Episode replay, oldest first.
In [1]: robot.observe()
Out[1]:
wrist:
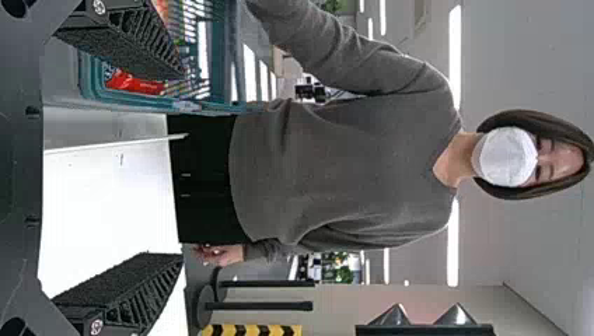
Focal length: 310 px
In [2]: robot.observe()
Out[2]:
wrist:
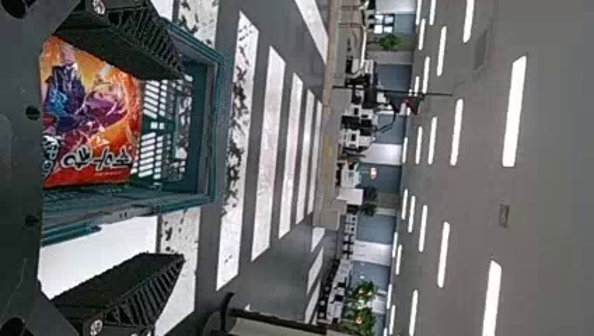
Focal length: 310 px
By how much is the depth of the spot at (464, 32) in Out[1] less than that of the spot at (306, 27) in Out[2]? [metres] 0.86 metres.
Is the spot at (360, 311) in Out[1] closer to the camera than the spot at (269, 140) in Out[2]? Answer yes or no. Yes.
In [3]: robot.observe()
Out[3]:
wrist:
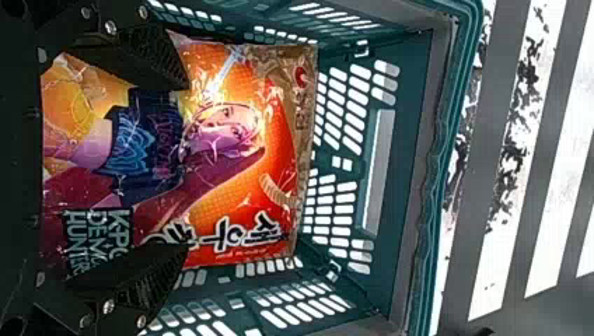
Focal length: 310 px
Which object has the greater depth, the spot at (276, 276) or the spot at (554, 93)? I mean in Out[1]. The spot at (276, 276).
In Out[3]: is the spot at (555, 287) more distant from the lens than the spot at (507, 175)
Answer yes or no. Yes.
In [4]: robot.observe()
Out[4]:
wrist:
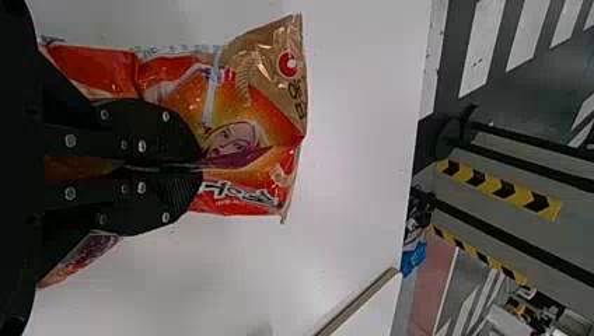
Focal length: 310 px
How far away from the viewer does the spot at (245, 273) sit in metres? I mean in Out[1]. 3.65 metres.
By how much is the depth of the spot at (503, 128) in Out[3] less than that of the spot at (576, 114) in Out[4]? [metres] 3.23 metres.
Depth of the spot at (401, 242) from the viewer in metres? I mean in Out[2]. 11.70 metres.
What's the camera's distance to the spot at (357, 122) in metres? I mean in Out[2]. 8.93 metres.
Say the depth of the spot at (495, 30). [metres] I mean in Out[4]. 2.13 metres.
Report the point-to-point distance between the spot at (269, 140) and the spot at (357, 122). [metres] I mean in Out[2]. 6.04 metres.
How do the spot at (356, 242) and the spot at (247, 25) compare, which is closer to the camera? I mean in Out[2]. The spot at (247, 25).
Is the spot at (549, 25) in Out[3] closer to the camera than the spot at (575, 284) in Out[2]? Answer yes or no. Yes.
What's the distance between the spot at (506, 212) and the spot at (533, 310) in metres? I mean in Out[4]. 8.23 metres.
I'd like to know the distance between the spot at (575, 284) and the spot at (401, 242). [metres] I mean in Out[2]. 9.83 metres.
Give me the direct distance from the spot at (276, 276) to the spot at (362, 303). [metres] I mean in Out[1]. 3.15 metres.
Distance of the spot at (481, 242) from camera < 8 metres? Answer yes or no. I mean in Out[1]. Yes.
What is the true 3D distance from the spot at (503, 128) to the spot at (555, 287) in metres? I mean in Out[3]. 1.84 metres.
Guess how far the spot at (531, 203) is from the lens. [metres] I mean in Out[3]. 2.15 metres.
